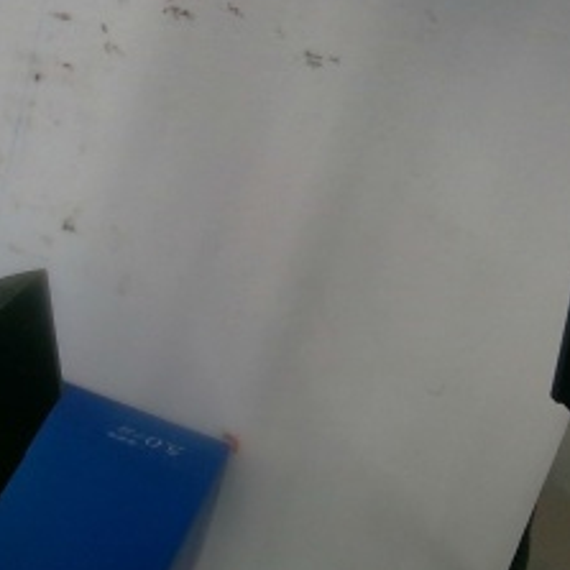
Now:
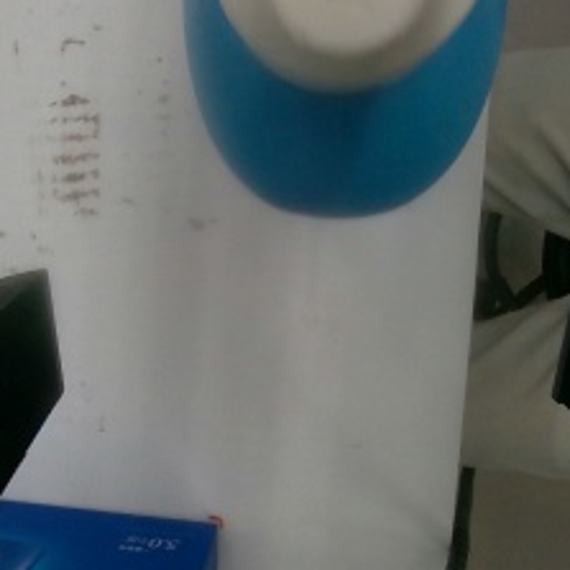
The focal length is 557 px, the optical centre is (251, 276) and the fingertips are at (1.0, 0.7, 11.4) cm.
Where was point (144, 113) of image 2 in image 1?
out of view
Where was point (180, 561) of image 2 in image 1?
[180, 473]
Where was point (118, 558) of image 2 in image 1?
[104, 444]
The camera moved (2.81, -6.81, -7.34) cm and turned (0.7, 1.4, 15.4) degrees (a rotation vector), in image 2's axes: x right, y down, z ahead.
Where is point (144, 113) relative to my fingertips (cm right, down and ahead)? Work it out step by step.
In image 1: out of view, so can't triangulate
Estimated depth ≈ 32.6 cm
Right of the camera = (x - centre x) · depth / focal length = (144 - 251) · 32.6 / 557 = -6.3 cm
Down from the camera = (y - centre y) · depth / focal length = (113 - 276) · 32.6 / 557 = -9.5 cm
Offset = (right, down, depth) - fingertips = (-6.3, -9.5, 32.6) - (1.0, 0.7, 11.4) = (-7.3, -10.2, 21.2) cm
Is that point where the fingertips would close? no
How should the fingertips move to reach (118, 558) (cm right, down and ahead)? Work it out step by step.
In image 1: (104, 444)
Lens distortion: small
Without the rotation = (104, 444) rotated by (-0.7, -1.4, -15.4) degrees = (140, 488)
Disparity in y = 488 - 558 = -70 px
Pixels from centre = 488 - 276 = 212 px
Depth = (focal length · move down - pixels from centre · move ahead) / disparity = (557 · (-6.81) - 212 · (-7.34)) / (-70) = (-3793.17 - (-1556.08)) / (-70) = -2237.09 / (-70) = 32.0 cm
Right of the camera ≈ -7.6 cm
Down from the camera ≈ 16.4 cm
Offset = (right, down, depth) - fingertips = (-7.6, 16.4, 32.0) - (1.0, 0.7, 11.4) = (-8.6, 15.7, 20.6) cm
Is that point where the fingertips would close? no
